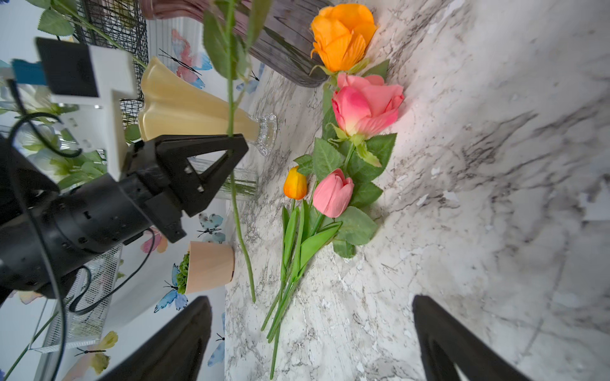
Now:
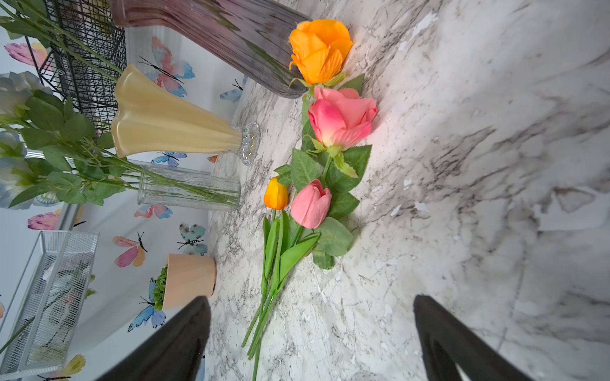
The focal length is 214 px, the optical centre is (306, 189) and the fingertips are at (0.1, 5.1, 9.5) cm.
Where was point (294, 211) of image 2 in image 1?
[315, 200]
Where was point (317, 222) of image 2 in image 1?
[339, 211]
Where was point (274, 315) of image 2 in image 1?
[293, 301]
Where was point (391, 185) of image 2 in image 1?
[418, 174]
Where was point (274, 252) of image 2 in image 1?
[293, 240]
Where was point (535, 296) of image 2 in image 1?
[576, 288]
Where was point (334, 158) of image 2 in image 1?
[357, 147]
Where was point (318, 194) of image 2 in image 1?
[341, 184]
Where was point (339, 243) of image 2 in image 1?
[361, 232]
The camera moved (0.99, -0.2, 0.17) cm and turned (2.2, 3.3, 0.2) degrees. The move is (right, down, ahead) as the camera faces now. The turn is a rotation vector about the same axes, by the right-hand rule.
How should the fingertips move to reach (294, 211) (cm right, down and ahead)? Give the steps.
Match in image 1: (315, 200)
Lens distortion: small
With the camera's turn undone = (315, 200) rotated by (-2.2, -3.3, -0.2) degrees = (303, 208)
Shift in x = 303 - 294 = 9 px, too small to triangulate
Depth ≈ 21.8 cm
Right of the camera ≈ -1.3 cm
Down from the camera ≈ 2.1 cm
Offset = (right, down, depth) - fingertips = (-1.3, 2.1, 21.8) - (0.1, 5.1, 9.5) = (-1.4, -3.0, 12.3) cm
Would closing now pinch that exact spot? no
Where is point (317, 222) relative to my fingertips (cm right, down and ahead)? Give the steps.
Match in image 1: (339, 211)
Lens distortion: small
With the camera's turn undone = (339, 211) rotated by (-2.2, -3.3, -0.2) degrees = (327, 219)
Shift in x = 327 - 317 = 10 px
Pixels from centre = 327 - 306 = 21 px
Depth = (focal length × move right - pixels from centre × move ahead) / shift = (214 × 0.99 - 21 × 0.17) / 10 = (211.86 - 3.57) / 10 = 208.29 / 10 = 20.8 cm
Right of the camera ≈ 1.1 cm
Down from the camera ≈ 3.0 cm
Offset = (right, down, depth) - fingertips = (1.1, 3.0, 20.8) - (0.1, 5.1, 9.5) = (1.0, -2.1, 11.3) cm
Would closing now pinch that exact spot? no
